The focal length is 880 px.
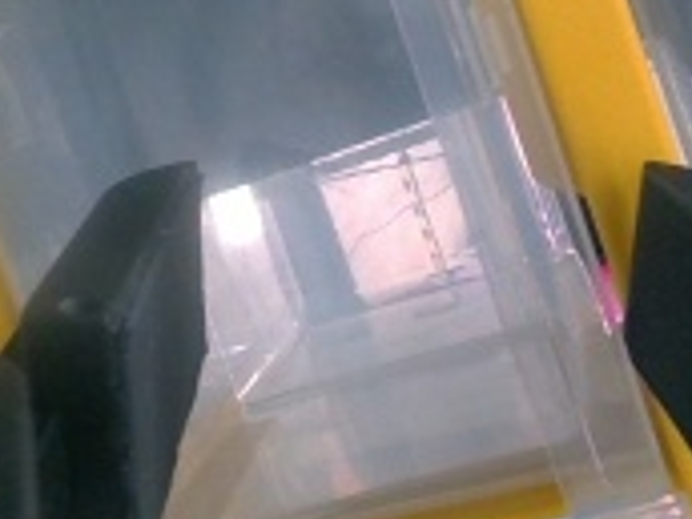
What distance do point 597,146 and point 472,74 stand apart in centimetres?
1.7

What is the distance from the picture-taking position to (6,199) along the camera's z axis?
0.128m

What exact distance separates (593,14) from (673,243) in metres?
0.034

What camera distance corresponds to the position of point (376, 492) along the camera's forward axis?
128 mm

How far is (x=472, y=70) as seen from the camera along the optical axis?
0.347 ft

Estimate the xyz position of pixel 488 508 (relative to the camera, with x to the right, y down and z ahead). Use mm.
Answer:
(19, 34, 122)

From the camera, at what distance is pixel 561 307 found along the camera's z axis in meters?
0.111

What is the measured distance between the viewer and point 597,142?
0.105 meters

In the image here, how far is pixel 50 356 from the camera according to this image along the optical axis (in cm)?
7.4

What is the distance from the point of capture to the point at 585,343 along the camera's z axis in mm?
111

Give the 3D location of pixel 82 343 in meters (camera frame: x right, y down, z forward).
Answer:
(-0.022, 0.007, 0.073)

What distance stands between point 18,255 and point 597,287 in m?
0.082

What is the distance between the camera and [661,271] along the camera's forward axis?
84 mm

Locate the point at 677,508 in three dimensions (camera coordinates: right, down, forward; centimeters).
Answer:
(4.2, 3.1, 11.3)

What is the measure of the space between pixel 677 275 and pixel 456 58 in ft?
0.129

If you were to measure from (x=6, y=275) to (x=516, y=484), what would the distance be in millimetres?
79

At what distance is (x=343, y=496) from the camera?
0.130m
